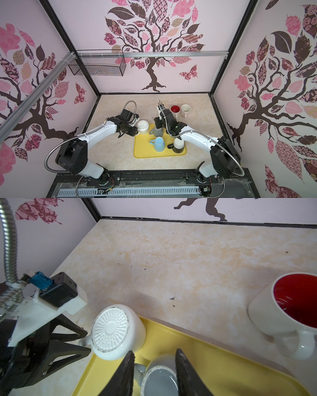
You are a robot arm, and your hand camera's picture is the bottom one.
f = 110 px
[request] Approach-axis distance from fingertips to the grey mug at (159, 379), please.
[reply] roughly 1.6 cm
